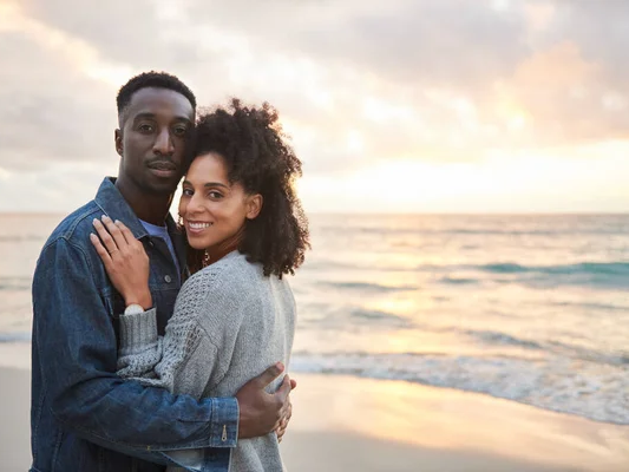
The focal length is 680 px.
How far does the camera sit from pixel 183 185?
2.62 meters

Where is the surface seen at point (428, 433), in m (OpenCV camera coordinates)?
(1.12, 1.94, 6.69)

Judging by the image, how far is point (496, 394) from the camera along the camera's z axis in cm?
838

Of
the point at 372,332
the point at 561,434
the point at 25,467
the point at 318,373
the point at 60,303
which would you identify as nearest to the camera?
the point at 60,303

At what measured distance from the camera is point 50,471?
2288 millimetres

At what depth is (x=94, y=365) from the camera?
7.00ft

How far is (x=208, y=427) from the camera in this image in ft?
7.24

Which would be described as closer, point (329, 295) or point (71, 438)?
point (71, 438)

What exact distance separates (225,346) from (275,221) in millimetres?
570

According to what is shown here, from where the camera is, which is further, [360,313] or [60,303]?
[360,313]

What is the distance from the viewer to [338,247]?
115 feet

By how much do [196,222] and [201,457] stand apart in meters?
0.84

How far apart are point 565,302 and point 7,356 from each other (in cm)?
1439

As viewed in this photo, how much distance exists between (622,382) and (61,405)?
8906 millimetres

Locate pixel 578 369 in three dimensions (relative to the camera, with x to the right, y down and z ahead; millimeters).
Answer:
(3933, 1994, 10189)

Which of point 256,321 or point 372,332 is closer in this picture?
point 256,321

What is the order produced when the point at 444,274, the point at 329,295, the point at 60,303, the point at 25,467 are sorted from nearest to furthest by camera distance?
the point at 60,303
the point at 25,467
the point at 329,295
the point at 444,274

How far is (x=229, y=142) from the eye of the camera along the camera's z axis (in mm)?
2489

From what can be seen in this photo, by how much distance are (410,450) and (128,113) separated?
15.2 feet

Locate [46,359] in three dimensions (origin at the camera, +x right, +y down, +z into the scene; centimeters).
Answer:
(-86, 39, 215)

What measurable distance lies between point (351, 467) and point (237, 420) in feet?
13.1

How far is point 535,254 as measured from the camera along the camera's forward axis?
30.3 meters

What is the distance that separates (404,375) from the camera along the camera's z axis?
29.8ft
